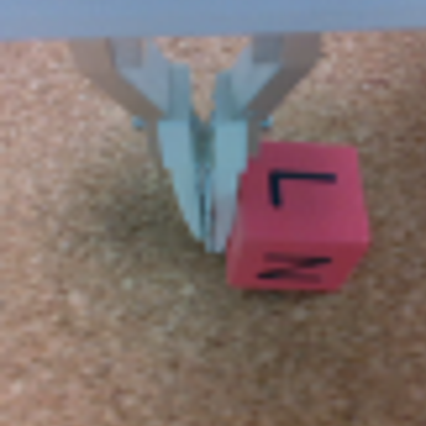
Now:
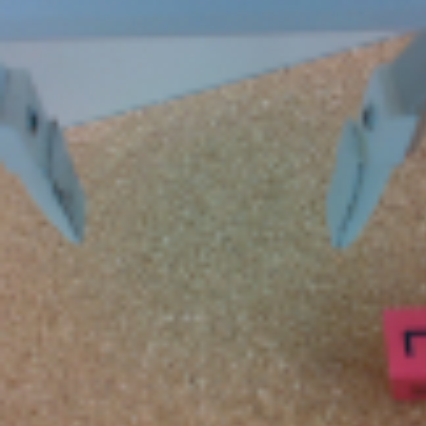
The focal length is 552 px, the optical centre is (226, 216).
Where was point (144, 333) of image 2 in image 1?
out of view
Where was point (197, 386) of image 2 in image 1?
out of view
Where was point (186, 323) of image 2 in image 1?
out of view
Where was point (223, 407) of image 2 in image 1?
[13, 320]
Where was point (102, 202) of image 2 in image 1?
out of view
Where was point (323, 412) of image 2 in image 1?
[164, 320]
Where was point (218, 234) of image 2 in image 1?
[36, 85]
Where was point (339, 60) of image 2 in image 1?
out of view
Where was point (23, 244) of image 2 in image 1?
out of view
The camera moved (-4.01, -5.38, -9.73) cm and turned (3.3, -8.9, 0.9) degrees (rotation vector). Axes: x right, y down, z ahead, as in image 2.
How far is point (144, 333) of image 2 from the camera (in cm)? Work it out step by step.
Same point in image 1: out of view, so can't triangulate
Depth ≈ 32.9 cm
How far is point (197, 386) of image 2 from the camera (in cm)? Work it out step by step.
Same point in image 1: out of view, so can't triangulate
Depth ≈ 30.4 cm
